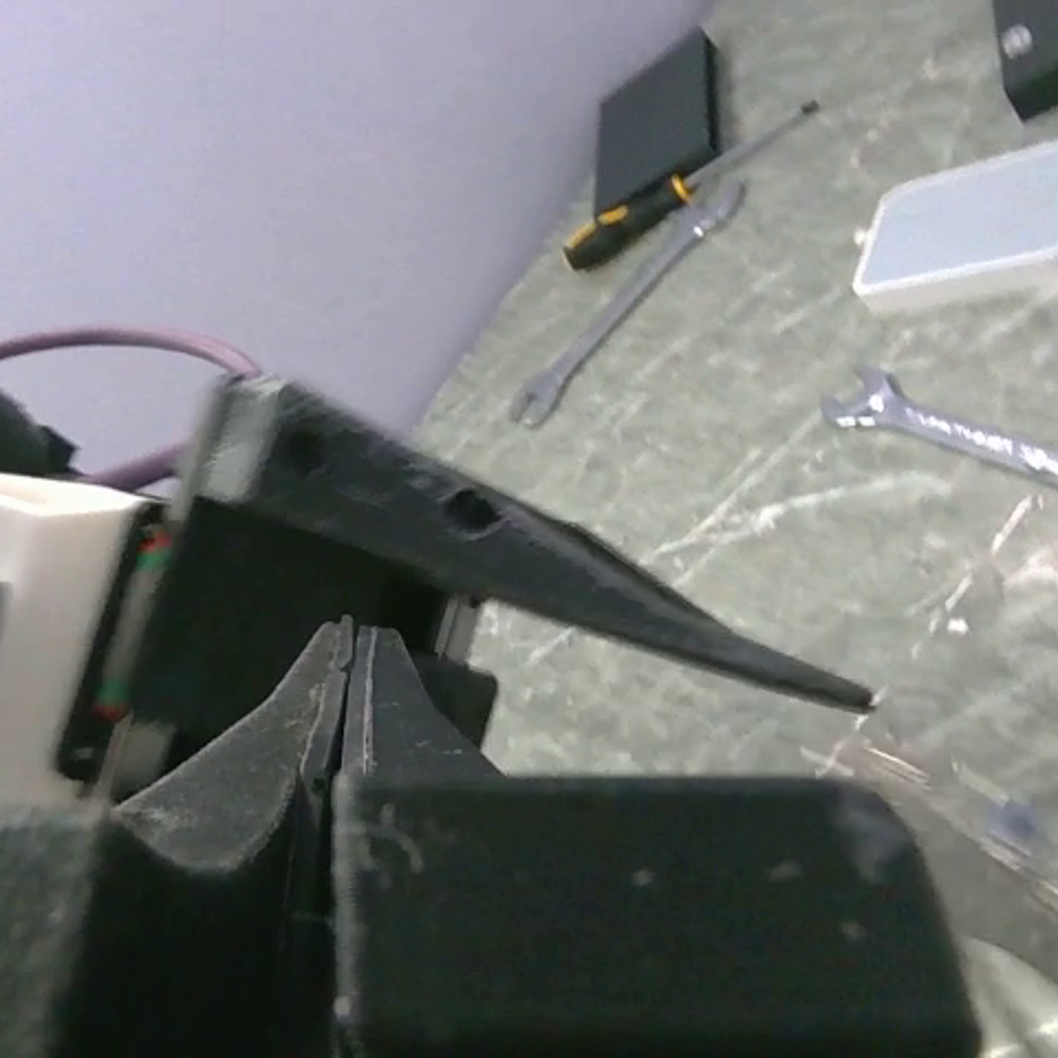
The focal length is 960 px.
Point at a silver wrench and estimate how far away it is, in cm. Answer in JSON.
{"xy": [704, 214], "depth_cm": 66.9}
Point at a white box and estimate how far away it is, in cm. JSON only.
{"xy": [990, 225], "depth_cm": 46.0}
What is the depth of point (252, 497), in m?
0.153
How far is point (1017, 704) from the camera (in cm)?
36.7
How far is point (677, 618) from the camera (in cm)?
16.9
